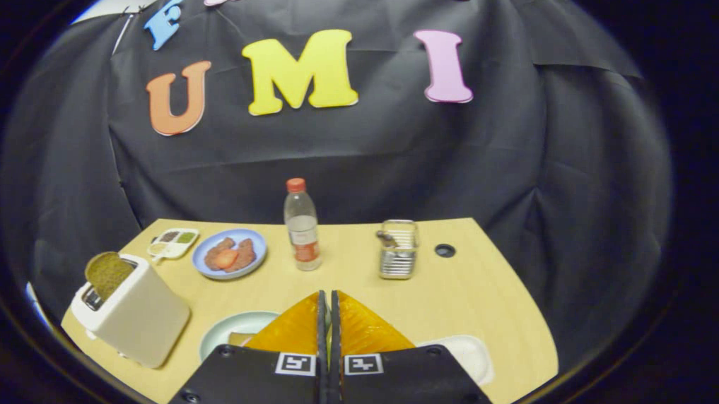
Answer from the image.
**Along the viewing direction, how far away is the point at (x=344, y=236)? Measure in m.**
0.611 metres

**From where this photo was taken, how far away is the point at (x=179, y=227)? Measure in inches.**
24.4 inches

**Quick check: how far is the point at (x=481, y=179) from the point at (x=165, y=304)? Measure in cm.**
99.9 centimetres

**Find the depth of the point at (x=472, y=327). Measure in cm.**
30.9 centimetres

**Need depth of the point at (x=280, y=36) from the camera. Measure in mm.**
519 millimetres

